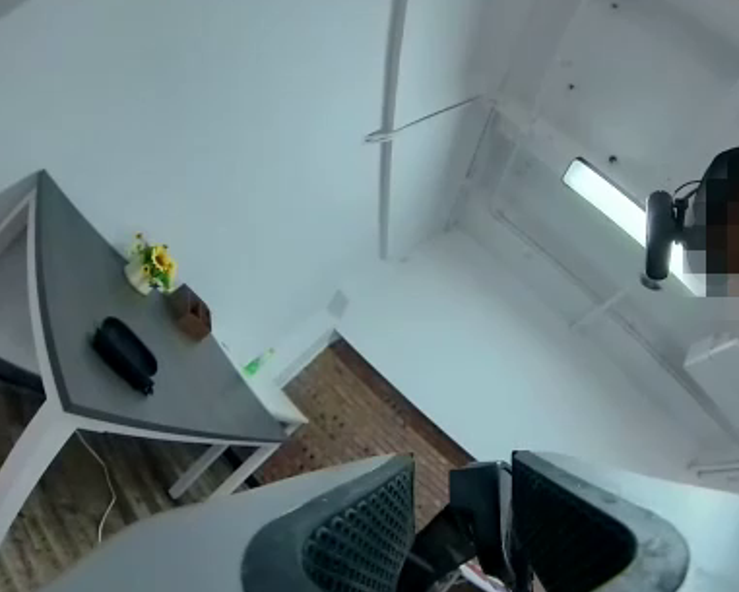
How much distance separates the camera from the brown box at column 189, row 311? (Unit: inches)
50 inches
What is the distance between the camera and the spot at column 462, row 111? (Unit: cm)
179 centimeters
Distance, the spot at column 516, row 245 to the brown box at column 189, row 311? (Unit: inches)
103 inches
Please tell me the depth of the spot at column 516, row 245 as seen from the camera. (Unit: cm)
258 centimeters
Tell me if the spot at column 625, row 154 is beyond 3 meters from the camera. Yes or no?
no
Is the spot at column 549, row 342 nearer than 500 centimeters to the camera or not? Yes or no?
yes
